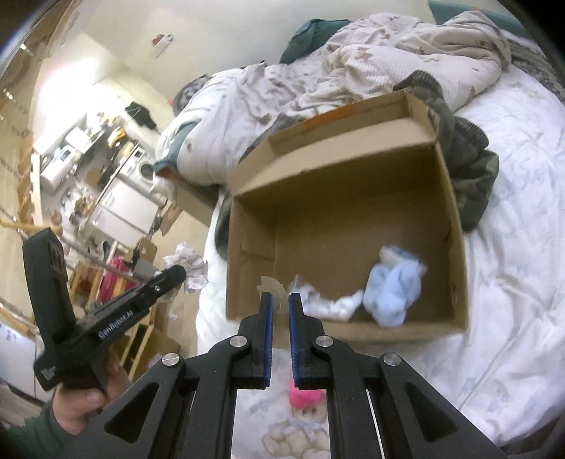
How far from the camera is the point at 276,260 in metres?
0.38

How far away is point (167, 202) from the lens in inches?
103.17

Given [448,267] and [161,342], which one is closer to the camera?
[448,267]

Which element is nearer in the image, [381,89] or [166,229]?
[381,89]

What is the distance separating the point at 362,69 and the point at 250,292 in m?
0.50

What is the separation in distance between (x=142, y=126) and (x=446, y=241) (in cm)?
363.3

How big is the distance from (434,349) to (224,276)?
41.0cm

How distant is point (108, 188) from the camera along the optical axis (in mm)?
1956

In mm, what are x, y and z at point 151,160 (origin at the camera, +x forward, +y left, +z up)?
(2572, 1874, 1221)

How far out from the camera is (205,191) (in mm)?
644

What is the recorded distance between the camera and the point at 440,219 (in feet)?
0.74

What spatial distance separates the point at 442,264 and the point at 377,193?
137 mm

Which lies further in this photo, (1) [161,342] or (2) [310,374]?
(1) [161,342]

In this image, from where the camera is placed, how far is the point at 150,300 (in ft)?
0.50

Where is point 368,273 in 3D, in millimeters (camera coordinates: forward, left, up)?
(277, -120, -39)

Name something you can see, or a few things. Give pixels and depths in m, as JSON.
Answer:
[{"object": "open cardboard box", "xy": [353, 198], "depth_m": 0.307}, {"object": "light blue soft toy", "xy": [394, 286], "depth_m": 0.196}, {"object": "pink soft toy", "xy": [304, 394], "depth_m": 0.220}, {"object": "cloth", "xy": [187, 267], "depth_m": 0.205}]

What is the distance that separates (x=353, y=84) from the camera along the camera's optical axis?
36.4 cm

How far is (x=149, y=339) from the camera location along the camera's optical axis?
94.3 centimetres
